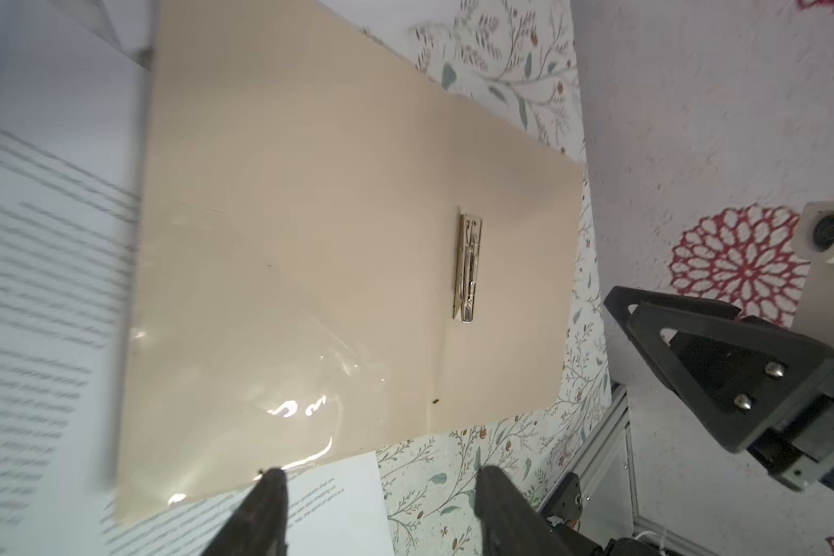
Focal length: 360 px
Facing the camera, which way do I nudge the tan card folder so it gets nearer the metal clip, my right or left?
left
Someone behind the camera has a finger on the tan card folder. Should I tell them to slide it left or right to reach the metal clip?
right
